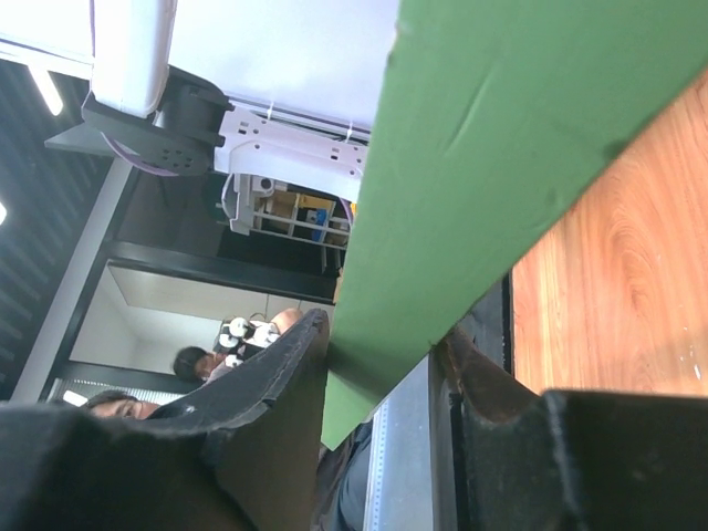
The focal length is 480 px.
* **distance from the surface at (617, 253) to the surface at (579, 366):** 9.5 cm.
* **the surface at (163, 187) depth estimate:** 460.8 cm.
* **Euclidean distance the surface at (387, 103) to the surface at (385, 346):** 7.0 cm.
